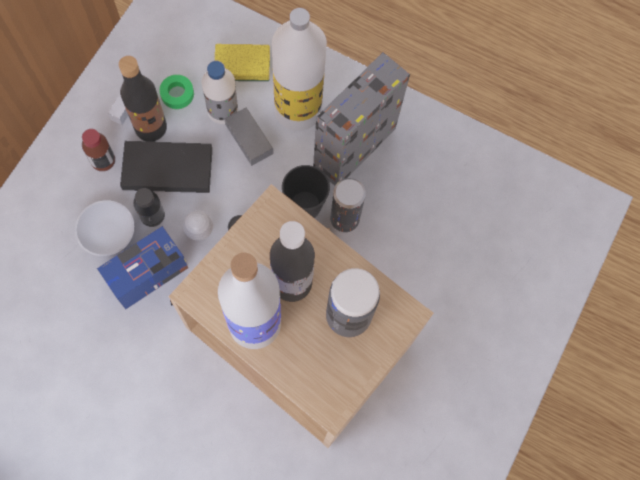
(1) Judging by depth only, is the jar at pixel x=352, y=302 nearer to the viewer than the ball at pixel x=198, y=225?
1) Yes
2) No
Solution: 1) Yes
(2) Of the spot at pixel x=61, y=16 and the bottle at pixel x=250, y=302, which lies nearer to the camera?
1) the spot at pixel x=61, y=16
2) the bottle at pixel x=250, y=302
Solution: 2) the bottle at pixel x=250, y=302
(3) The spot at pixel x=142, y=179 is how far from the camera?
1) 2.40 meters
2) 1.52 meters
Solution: 2) 1.52 meters
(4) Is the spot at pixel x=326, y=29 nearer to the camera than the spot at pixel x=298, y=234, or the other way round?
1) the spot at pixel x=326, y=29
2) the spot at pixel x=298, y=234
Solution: 2) the spot at pixel x=298, y=234
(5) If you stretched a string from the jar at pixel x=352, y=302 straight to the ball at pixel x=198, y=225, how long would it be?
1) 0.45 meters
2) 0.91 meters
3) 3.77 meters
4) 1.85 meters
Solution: 1) 0.45 meters
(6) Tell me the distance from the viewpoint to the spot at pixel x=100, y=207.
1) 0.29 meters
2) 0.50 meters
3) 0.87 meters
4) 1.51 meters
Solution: 4) 1.51 meters
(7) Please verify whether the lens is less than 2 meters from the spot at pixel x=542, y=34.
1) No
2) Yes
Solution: 1) No
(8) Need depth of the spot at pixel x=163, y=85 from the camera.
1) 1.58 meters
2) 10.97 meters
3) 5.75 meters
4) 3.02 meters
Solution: 1) 1.58 meters
